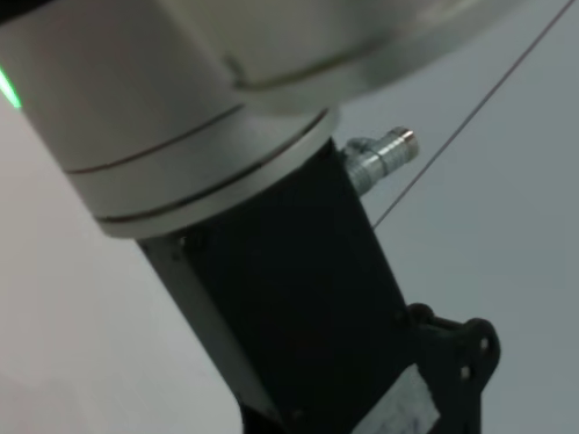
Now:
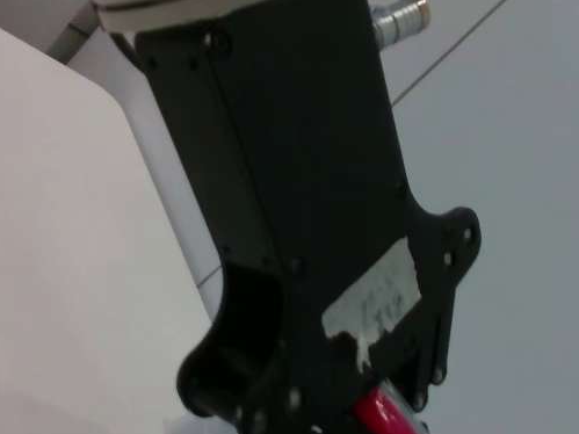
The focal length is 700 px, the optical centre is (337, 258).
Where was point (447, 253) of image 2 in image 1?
[464, 367]
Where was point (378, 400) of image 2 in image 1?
out of view
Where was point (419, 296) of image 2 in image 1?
[437, 415]
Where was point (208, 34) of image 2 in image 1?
[182, 237]
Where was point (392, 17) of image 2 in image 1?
[378, 156]
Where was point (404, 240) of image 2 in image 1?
[413, 367]
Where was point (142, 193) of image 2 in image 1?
hidden
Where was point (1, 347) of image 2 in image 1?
[104, 419]
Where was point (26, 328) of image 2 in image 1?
[125, 397]
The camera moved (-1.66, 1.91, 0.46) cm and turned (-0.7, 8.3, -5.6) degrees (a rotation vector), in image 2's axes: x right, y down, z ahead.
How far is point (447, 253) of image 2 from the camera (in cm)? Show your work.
Match in image 1: (464, 367)
Lens distortion: small
Corrected for the turn = (464, 367) rotated by (0.7, -8.3, 5.6) degrees = (351, 364)
Disparity in y = 364 - 253 = 111 px
Pixels from centre = 364 - 258 = 106 px
Depth = (focal length · move down - pixels from centre · move ahead) / disparity = (700 · 1.91 - 106 · 0.46) / 111 = (1337 - 48.76) / 111 = 1288.24 / 111 = 11.6 cm
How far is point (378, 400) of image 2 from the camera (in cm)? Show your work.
Match in image 1: out of view, so can't triangulate
Estimated depth ≈ 11.1 cm
